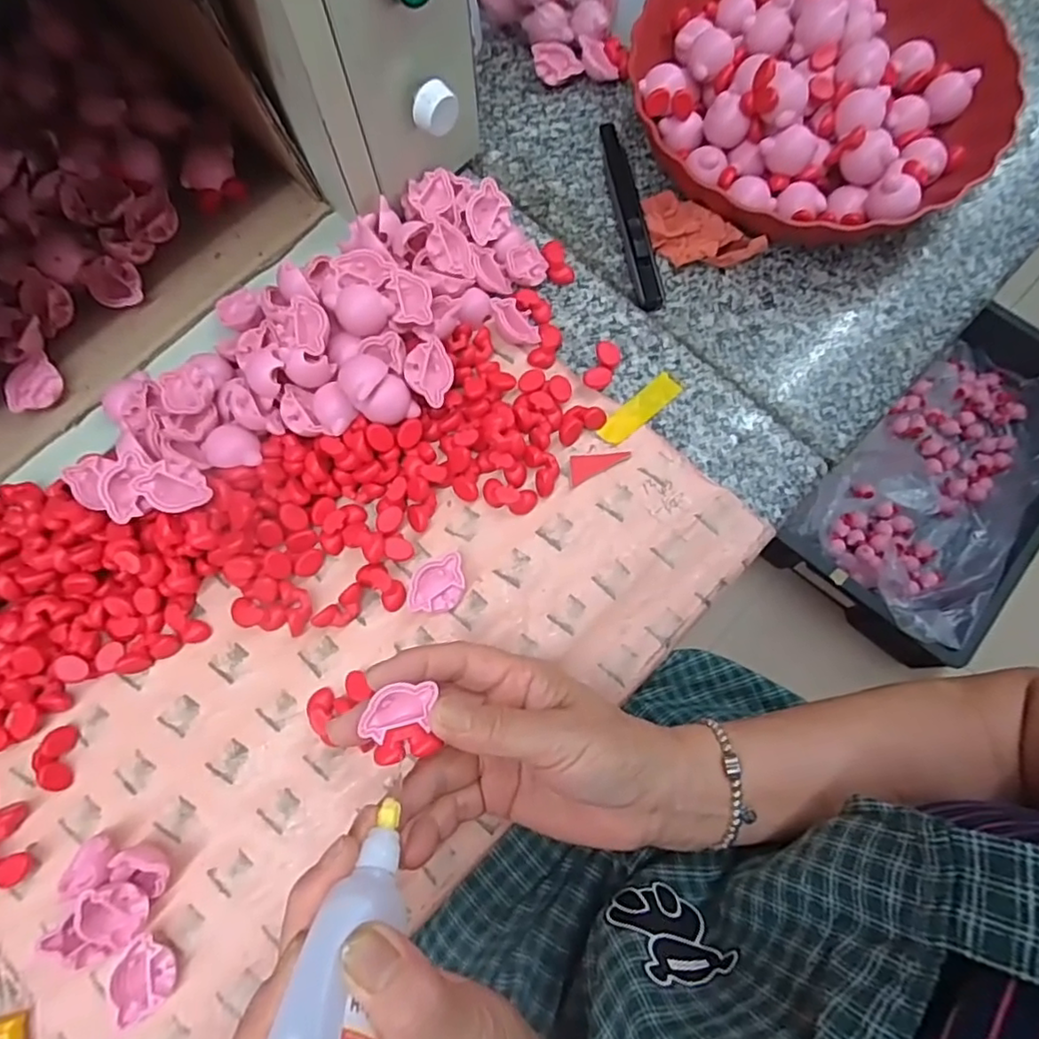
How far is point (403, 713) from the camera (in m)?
0.28
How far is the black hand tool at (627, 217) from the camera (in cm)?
42.5
